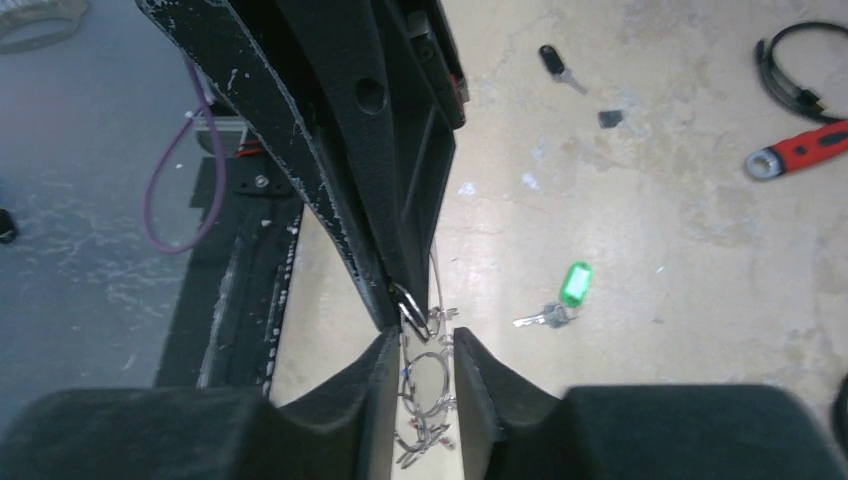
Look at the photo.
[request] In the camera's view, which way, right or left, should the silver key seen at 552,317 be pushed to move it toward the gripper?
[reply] Left
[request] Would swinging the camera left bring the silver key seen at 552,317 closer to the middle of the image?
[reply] No
